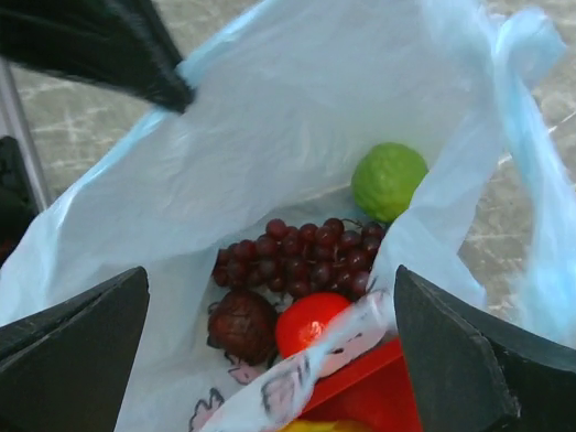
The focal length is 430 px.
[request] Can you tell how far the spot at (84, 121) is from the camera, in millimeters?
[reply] ~533 mm
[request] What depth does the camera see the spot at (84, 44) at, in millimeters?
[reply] ~181 mm
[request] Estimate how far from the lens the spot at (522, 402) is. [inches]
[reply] ~2.6 in
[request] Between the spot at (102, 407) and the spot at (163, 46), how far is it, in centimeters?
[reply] ~14.3 cm
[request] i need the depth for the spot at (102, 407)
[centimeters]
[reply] ~11.1 cm
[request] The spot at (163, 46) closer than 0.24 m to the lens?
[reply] yes
